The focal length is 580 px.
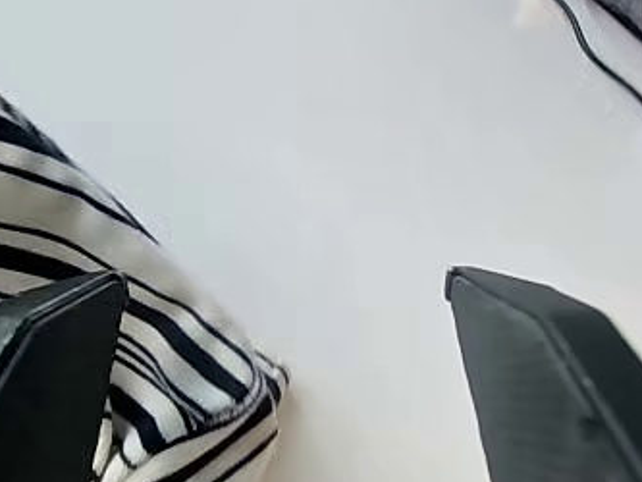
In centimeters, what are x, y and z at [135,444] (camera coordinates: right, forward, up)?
(-4.0, 12.5, -4.4)

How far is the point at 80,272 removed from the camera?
0.136 meters

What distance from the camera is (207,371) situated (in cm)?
14.3

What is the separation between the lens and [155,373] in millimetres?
135

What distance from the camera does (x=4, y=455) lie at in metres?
0.062

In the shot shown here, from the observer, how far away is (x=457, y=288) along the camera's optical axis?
0.101 meters

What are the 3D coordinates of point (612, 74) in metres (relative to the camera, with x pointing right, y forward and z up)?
(0.241, 0.502, 0.139)

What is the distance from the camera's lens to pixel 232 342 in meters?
0.151

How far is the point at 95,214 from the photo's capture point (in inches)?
5.60

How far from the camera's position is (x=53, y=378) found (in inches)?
2.87

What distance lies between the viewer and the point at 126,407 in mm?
128
